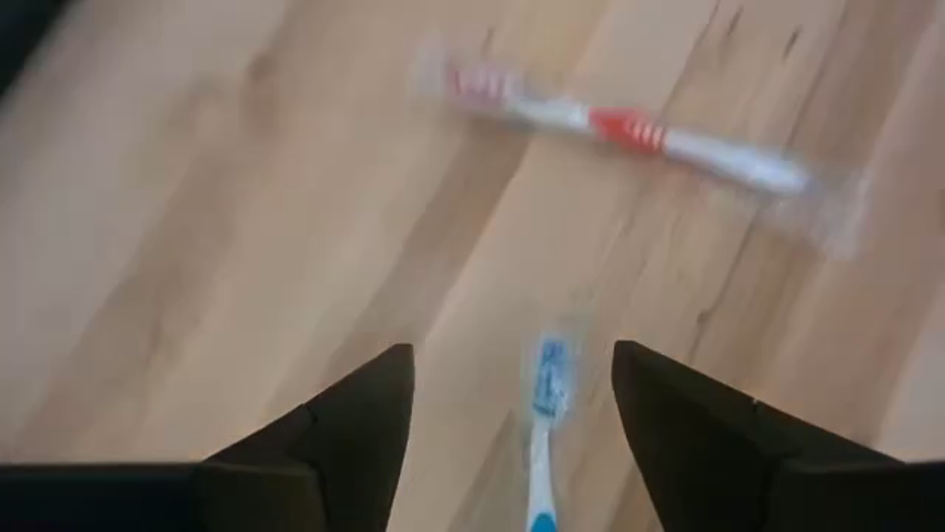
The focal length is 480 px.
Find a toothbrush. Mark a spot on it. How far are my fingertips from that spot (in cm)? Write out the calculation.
Where the fingertips would meet: pixel (520, 354), depth ≈ 11.0 cm
Toothbrush: pixel (488, 87), depth ≈ 20.9 cm
Ahead = object depth − fingertip depth = 20.9 − 11.0 = 9.9 cm
Right of the fingertips ≈ -0.5 cm
Down from the fingertips ≈ -9.9 cm
Total distance = √(ahead² + right² + down²) = √(9.9² + (-0.5)² + (-9.9)²) = 14.0 cm
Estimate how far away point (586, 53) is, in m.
0.222
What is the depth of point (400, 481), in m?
0.195
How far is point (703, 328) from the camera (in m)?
0.201
